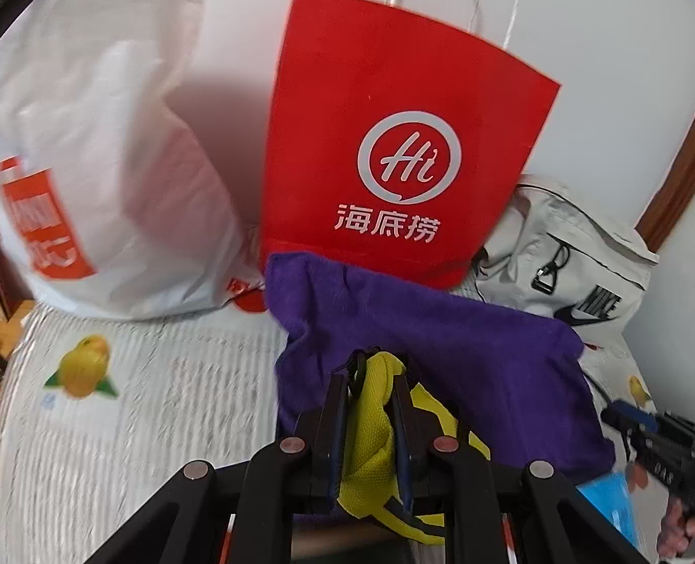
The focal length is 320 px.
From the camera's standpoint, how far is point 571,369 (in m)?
0.294

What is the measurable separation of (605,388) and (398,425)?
17.17 inches

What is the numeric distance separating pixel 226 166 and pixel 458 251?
0.905ft

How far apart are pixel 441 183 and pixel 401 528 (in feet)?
0.820

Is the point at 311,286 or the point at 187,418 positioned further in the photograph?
the point at 311,286

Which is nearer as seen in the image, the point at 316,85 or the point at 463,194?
the point at 316,85

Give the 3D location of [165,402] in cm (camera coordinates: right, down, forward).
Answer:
(-14.6, 9.2, 20.6)

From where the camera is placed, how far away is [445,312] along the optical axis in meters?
0.315

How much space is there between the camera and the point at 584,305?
0.317m

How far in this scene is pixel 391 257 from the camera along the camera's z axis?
12.18 inches

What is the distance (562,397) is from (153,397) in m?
0.416

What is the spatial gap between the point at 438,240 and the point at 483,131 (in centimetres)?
11.8

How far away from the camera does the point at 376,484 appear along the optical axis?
87 millimetres

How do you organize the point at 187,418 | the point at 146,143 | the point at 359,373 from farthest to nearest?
the point at 187,418 > the point at 146,143 > the point at 359,373

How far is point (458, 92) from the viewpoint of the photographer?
196mm

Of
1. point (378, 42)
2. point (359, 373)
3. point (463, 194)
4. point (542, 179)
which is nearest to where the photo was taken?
point (359, 373)

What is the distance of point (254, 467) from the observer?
0.214ft

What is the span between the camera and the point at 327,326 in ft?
0.937

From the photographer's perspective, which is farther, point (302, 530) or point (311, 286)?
point (311, 286)

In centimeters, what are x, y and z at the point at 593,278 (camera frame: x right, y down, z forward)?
(30.4, -1.1, 30.3)

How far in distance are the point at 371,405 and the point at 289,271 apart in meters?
0.194

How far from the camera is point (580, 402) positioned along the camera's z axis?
26.3 centimetres

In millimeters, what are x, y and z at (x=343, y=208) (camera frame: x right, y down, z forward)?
(-4, -63, 267)
